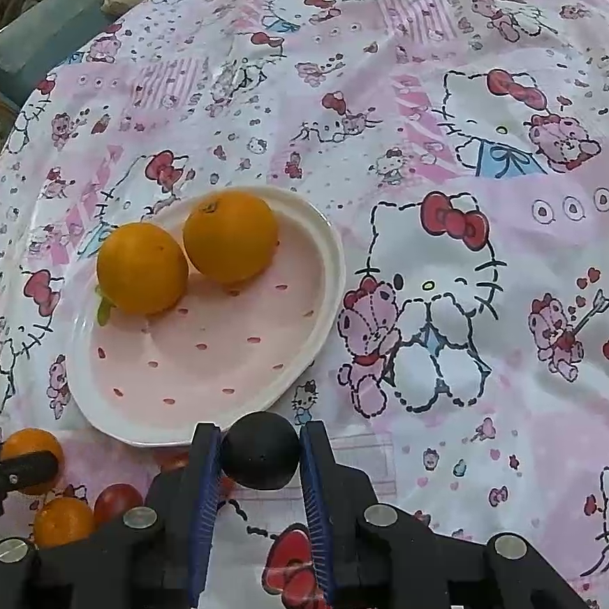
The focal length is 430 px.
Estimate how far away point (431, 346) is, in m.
0.207
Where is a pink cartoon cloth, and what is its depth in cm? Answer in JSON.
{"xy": [566, 166], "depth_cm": 21.4}
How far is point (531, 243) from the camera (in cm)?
20.7
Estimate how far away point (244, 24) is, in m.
0.430
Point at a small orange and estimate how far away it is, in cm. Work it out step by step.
Position in the image: (232, 229)
Edges: (191, 262), (272, 211)
Size in pixels = √((272 − 191)² + (262 − 211)²) = 96 px
True size ≈ 6.1 cm
Distance = focal length × true size / size in pixels = 430 × 6.1 / 96 = 27.3 cm
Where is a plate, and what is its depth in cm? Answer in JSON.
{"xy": [216, 358], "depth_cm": 26.6}
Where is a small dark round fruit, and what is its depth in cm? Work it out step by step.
Position in the image: (260, 453)
Edges: (260, 412), (260, 489)
Size in pixels = 489 − 412 = 77 px
True size ≈ 2.2 cm
Distance = focal length × true size / size in pixels = 430 × 2.2 / 77 = 12.3 cm
